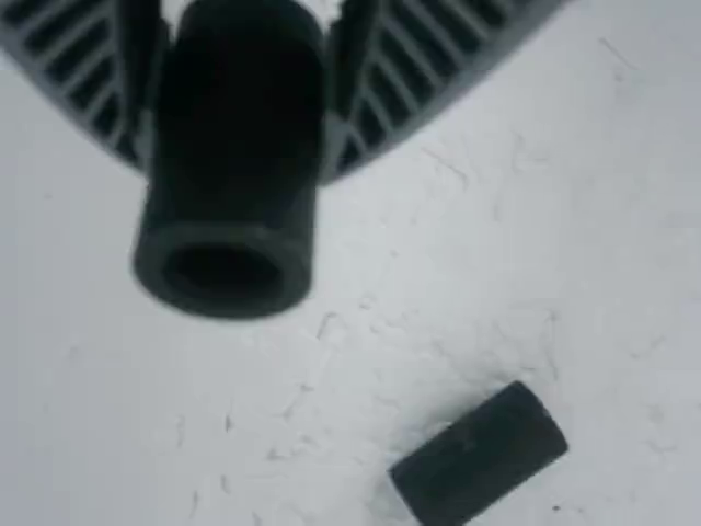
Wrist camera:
Along the viewing direction, how far away is pixel (x=656, y=60)?

20.7 cm.

what is distance of pixel (x=329, y=407) to the camera

21.8 cm.

Looking at this photo, what's the depth of pixel (x=586, y=365)?

20.2 cm.

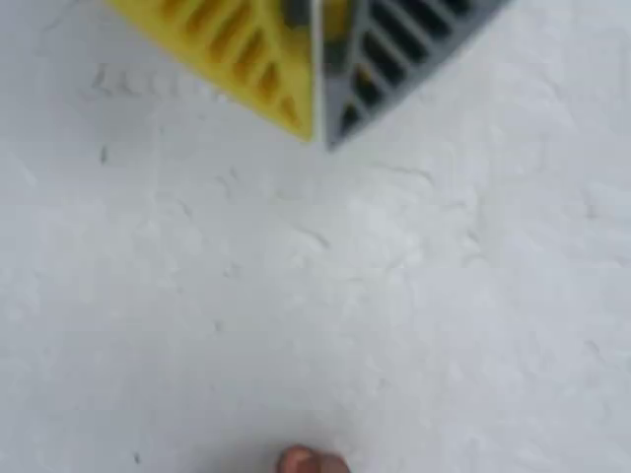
Along the viewing direction, how far away is pixel (x=581, y=445)?

15.4 cm.

what is distance of pixel (x=474, y=456) to the camera

15.0 cm.

Looking at this photo, what's the depth of pixel (x=249, y=452)?

14.6 cm.

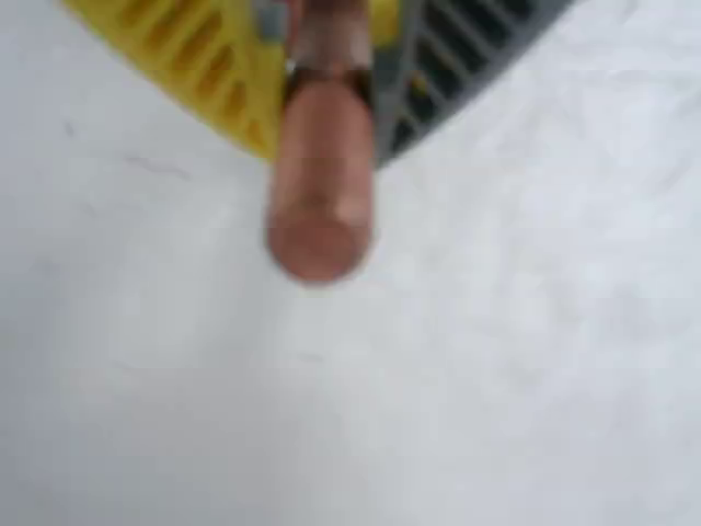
Along the viewing direction, how far away is pixel (x=274, y=282)?

15.9 cm.

what is distance of pixel (x=168, y=112) to the camera

13.8 cm.

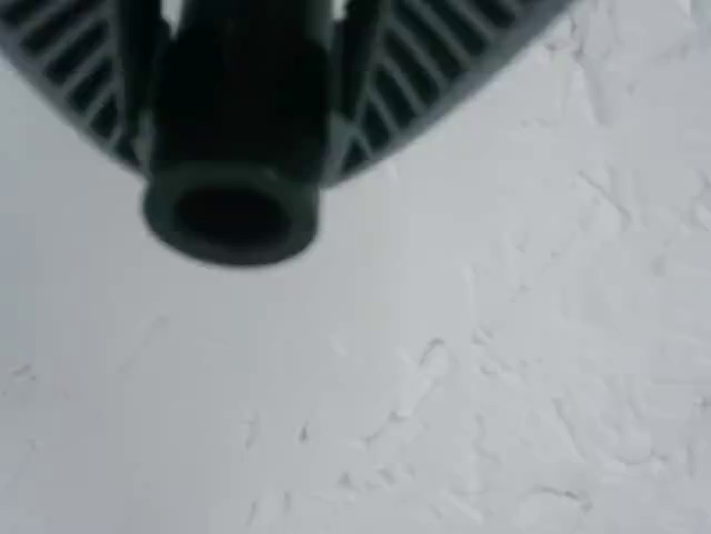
Along the viewing direction, how far away is pixel (x=76, y=492)?

18.9 cm.

what is distance of pixel (x=476, y=135) to the camera

21.6 cm.

